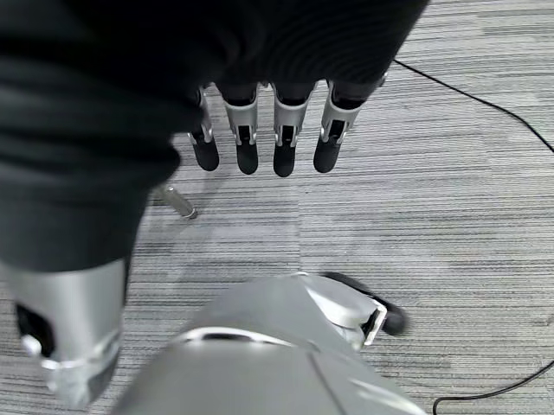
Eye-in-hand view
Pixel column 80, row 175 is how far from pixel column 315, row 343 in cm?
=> 17.9
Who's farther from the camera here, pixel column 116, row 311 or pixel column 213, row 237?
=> pixel column 213, row 237
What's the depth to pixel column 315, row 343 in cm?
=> 18.9
